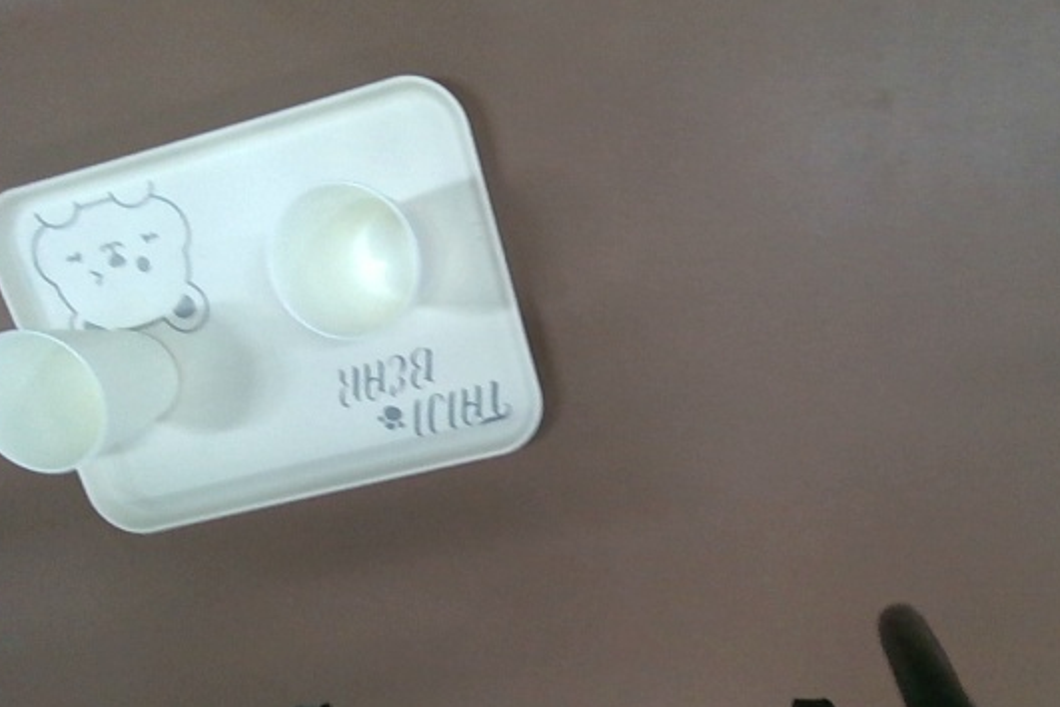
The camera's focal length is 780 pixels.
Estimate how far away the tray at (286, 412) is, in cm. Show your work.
Physical size: about 22.2 cm
Opposite edges: (211, 132), (314, 493)
Apparent size = sqrt((314 - 211)^2 + (493 - 132)^2) = 375 px
Depth = focal length * physical size / apparent size = 780 * 22.2 / 375 = 46.2 cm
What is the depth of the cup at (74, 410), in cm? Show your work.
Physical size: about 7.5 cm
Opposite edges: (74, 330), (74, 468)
Apparent size = 468 - 330 = 138 px
Depth = focal length * physical size / apparent size = 780 * 7.5 / 138 = 42.4 cm
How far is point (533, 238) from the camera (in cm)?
44.9
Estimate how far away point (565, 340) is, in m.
0.46
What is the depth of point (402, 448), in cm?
48.2
